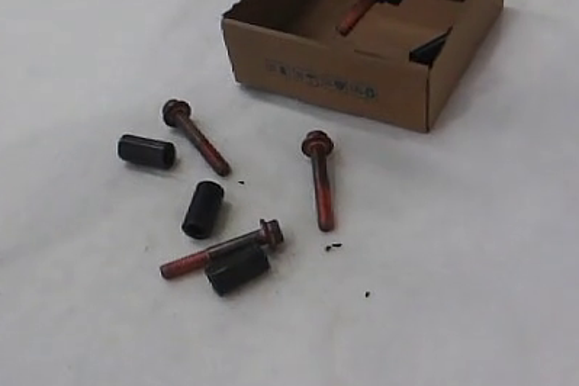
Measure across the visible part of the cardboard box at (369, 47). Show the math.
True size ≈ 16.7 cm
Endpoints: (227, 47), (476, 47)
Size in the image = 476 − 227 = 249 px
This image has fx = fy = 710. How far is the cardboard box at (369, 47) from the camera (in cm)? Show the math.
Depth = focal length × true size ÷ size in the image = 710 × 16.7 ÷ 249 = 47.6 cm
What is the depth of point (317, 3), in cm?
54.6
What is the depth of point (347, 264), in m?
0.400
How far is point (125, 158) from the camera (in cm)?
46.2
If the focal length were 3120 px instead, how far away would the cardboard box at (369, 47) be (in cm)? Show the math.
Depth = focal length × true size ÷ size in the image = 3120 × 16.7 ÷ 249 = 209.3 cm
